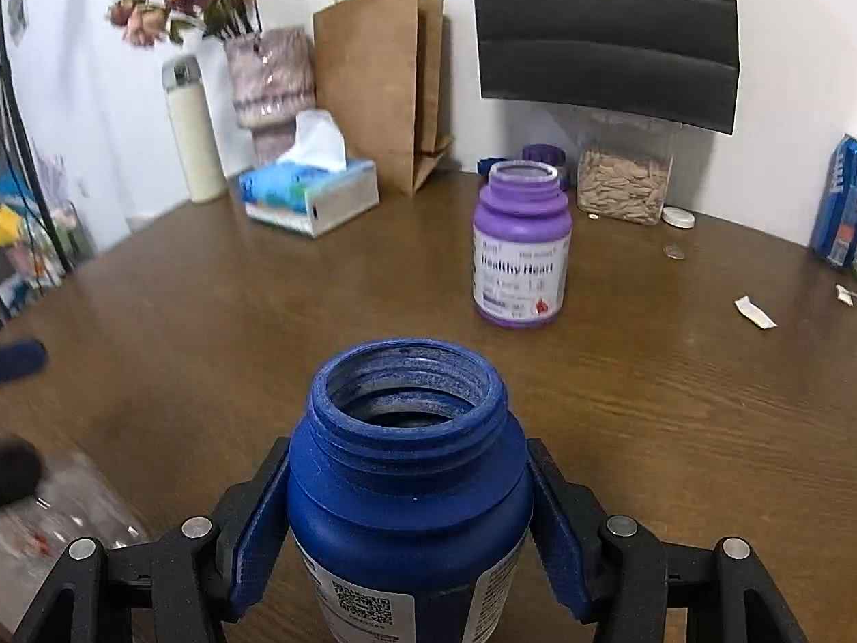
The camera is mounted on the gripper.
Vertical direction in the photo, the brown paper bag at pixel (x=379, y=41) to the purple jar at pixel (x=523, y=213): down.
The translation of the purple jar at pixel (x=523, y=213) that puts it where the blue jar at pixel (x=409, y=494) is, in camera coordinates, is 6.5 centimeters to the left, 9.9 centimeters down and 14.8 centimeters back.
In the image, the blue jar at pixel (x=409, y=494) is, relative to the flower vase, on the right.
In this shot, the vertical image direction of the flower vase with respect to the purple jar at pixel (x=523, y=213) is up.
